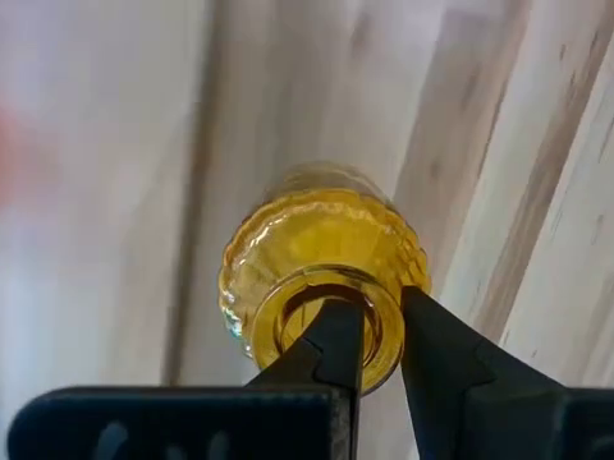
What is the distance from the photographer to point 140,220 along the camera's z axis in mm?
213

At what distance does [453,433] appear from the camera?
0.065 meters

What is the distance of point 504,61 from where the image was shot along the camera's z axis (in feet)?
0.693

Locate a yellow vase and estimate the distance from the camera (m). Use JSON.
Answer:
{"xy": [317, 261], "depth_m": 0.103}

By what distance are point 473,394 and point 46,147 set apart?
8.70 inches

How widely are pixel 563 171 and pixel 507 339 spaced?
10.6cm

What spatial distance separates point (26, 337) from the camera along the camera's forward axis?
23.6cm

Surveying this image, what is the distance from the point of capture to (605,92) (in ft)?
0.679

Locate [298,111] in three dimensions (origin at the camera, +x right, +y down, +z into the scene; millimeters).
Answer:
(-4, -66, 233)

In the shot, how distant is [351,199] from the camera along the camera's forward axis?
108 millimetres

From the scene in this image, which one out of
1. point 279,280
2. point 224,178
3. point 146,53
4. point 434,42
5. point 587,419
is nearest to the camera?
point 587,419

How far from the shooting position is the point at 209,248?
0.846ft

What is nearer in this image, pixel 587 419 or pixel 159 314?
pixel 587 419

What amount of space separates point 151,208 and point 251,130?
0.070 metres

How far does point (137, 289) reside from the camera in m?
0.221

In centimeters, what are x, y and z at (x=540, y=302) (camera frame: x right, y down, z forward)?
(14.1, 4.4, 23.7)

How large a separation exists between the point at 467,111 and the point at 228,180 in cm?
14.1

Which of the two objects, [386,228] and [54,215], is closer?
[386,228]
